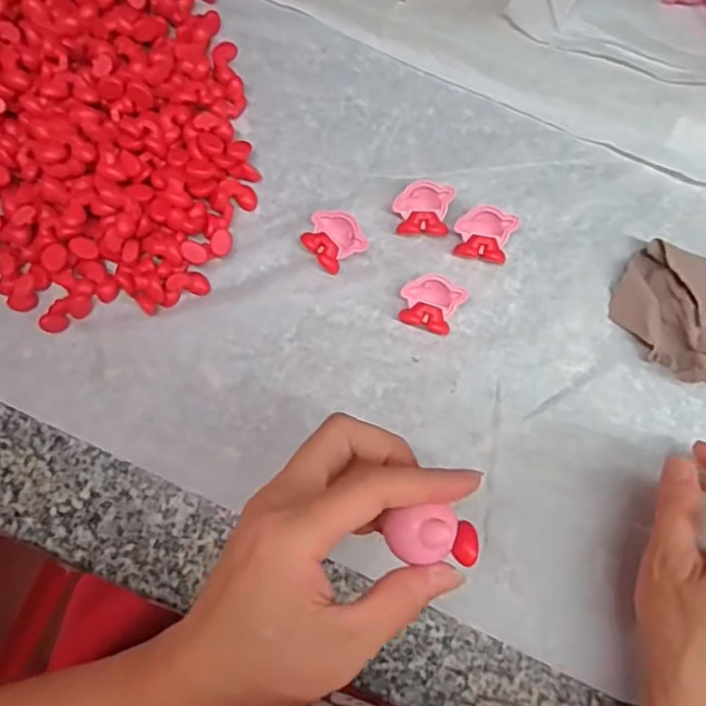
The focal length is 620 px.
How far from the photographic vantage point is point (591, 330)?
1.255 feet

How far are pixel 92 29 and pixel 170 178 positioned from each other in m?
0.113

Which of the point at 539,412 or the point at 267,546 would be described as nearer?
the point at 267,546

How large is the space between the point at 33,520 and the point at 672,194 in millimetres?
444

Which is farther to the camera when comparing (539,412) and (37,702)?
(539,412)

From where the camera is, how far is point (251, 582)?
0.214 metres

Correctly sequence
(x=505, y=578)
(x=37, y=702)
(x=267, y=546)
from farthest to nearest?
(x=505, y=578), (x=37, y=702), (x=267, y=546)

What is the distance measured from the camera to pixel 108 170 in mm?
360

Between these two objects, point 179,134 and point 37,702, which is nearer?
point 37,702

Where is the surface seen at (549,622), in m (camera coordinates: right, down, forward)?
(0.111, 0.152, 0.353)

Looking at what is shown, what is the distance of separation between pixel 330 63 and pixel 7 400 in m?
0.299

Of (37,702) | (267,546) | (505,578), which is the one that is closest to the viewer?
(267,546)

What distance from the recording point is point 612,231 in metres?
0.395

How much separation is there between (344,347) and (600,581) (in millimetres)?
199

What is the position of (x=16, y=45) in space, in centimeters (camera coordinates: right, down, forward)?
(-20.5, -18.8, 37.2)

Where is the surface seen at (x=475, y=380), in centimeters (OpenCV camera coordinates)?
(7.5, 1.7, 37.6)

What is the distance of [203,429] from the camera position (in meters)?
0.368

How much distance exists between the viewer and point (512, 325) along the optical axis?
38.2 centimetres

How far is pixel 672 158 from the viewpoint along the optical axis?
0.399 m

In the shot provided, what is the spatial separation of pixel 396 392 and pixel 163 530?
158mm

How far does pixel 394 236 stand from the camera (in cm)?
39.5

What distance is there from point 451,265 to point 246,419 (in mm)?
160

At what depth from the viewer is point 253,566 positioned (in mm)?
216
